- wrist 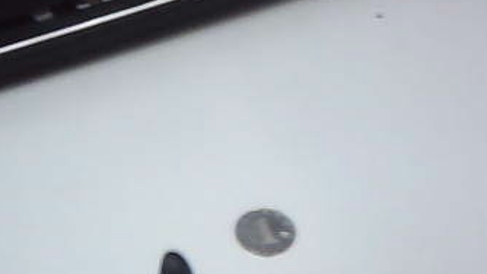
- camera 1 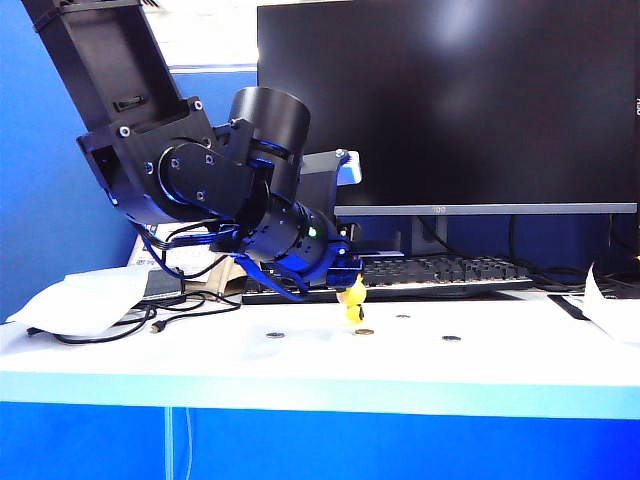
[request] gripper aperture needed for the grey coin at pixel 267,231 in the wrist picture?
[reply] roughly 1.8 cm
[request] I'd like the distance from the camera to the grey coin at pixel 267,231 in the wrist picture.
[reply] roughly 20.8 cm
